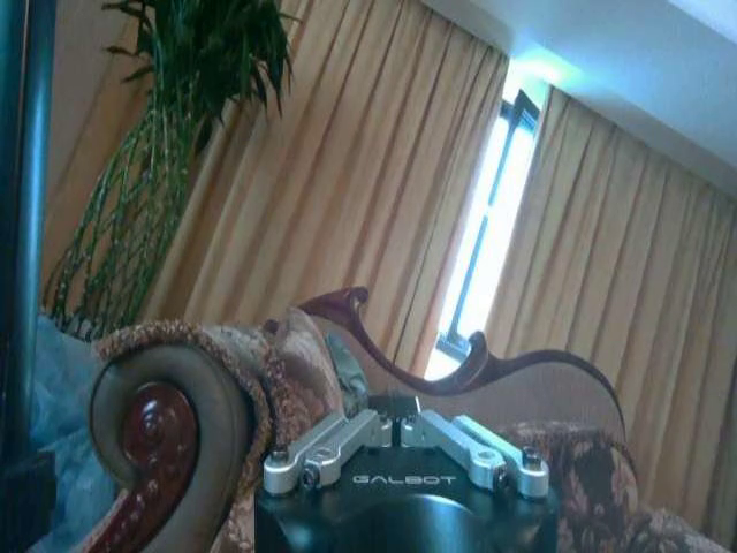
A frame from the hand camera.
(1) What distance separates point [589, 311] from the camera?
A) 0.5 m B) 2.5 m C) 0.8 m D) 1.4 m
Solution: B) 2.5 m
(2) Find the distance between point [605, 197] and the camera.
A) 1.6 m B) 2.6 m
Solution: B) 2.6 m
(3) delta depth point [522, 172] vs point [143, 184]?
A) 0.5 m B) 0.9 m C) 0.2 m D) 0.1 m
Solution: B) 0.9 m
